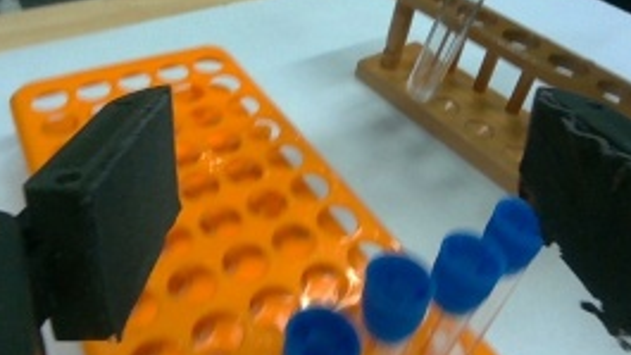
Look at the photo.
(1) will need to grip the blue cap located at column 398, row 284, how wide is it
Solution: The true width of the blue cap located at column 398, row 284 is 0.6 inches.
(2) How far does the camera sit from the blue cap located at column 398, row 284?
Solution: From the viewpoint of this photo, the blue cap located at column 398, row 284 is 4.8 inches away.
